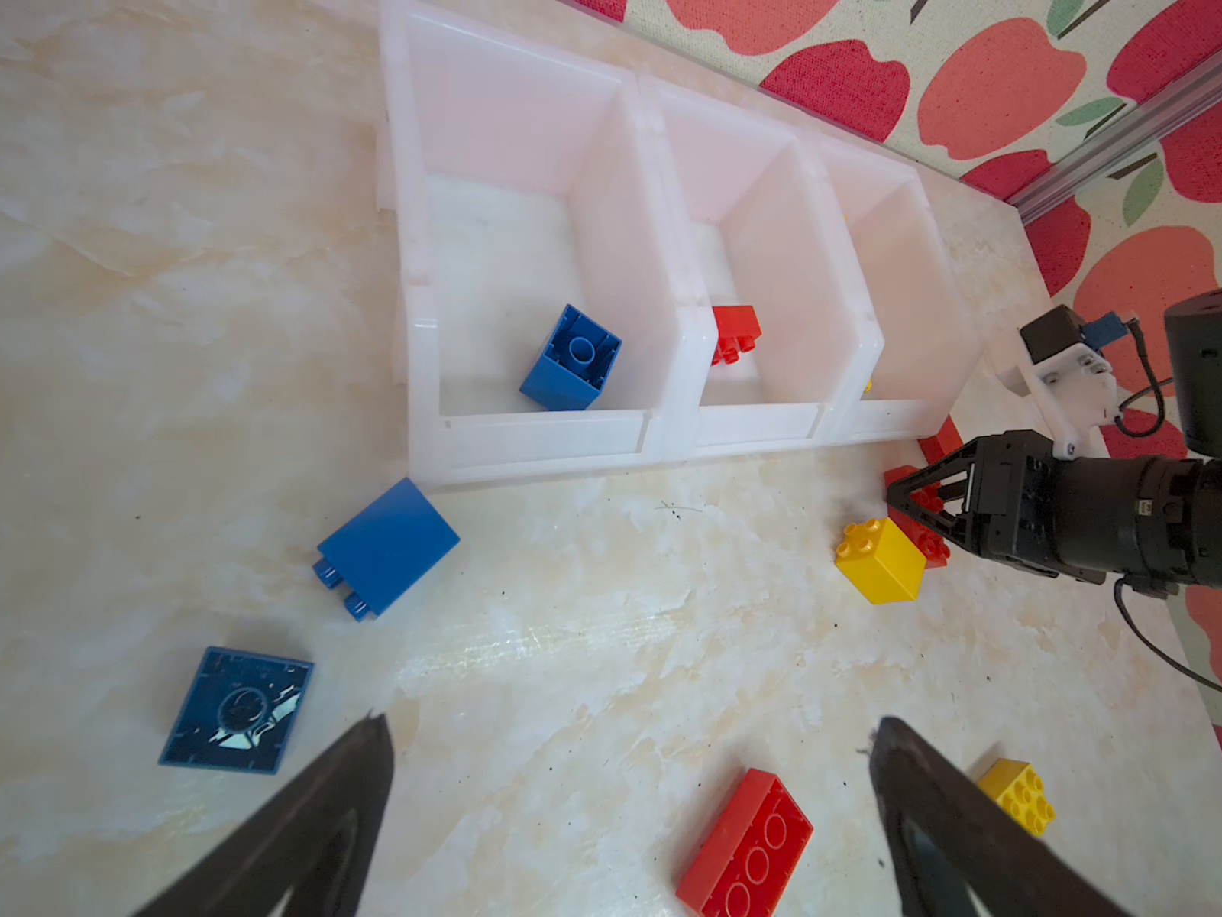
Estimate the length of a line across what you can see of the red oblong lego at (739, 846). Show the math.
Actual span ≈ 4.0 cm
Edges: (711, 829), (790, 876)
Span in pixels = √((790 - 711)² + (876 - 829)²) = 92 px
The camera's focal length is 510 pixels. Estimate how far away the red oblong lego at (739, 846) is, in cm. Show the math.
Distance = focal length × actual span / span in pixels = 510 × 4.0 / 92 = 22.2 cm
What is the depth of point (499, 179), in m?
0.295
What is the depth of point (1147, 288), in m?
0.606
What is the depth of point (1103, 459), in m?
0.274
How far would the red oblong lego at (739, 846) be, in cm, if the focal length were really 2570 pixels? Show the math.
Distance = focal length × actual span / span in pixels = 2570 × 4.0 / 92 = 111.7 cm
